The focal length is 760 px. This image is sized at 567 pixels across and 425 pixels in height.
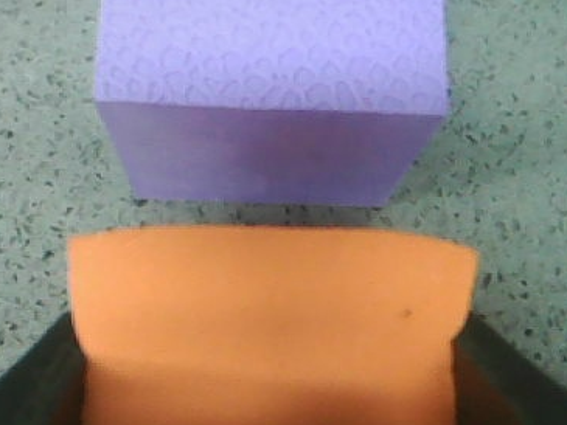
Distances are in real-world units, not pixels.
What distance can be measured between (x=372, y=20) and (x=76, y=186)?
87mm

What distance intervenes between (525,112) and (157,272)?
0.411ft

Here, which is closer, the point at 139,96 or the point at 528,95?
the point at 139,96

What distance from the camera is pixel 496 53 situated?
0.652 ft

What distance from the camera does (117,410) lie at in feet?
0.335

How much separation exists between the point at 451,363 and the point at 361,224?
0.079 metres

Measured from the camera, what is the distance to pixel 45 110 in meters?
0.187

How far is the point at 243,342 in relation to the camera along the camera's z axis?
0.337 ft

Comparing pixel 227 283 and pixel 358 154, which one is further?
pixel 358 154

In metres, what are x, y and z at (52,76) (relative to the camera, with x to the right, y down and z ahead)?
(-0.058, -0.034, 0.190)

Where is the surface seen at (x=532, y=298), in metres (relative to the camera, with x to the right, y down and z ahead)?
(0.058, 0.020, 0.181)

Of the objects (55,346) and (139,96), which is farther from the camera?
(139,96)

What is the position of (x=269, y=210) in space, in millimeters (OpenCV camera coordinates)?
(-3, -1, 184)

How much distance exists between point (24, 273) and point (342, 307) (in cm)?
9.9

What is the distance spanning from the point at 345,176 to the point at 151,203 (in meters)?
0.050

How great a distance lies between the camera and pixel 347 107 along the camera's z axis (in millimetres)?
128

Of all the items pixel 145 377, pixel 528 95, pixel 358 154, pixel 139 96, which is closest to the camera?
pixel 145 377

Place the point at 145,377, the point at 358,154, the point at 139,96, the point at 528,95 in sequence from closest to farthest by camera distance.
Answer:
the point at 145,377, the point at 139,96, the point at 358,154, the point at 528,95

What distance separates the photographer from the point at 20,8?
194 mm

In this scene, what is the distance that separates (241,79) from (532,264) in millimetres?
93

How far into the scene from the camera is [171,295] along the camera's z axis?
0.336 ft

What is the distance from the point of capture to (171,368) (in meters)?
0.102

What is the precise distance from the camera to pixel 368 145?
143 millimetres
